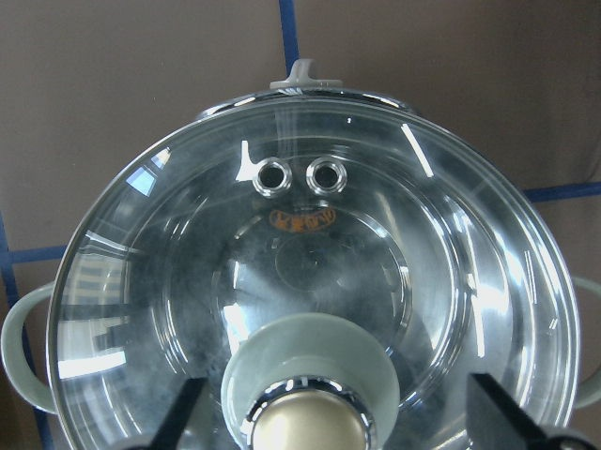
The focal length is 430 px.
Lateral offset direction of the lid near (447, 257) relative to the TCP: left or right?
right
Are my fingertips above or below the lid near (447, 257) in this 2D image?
below
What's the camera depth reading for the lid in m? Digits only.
0.229
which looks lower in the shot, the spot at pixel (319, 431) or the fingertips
the spot at pixel (319, 431)
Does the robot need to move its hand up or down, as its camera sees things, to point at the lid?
up
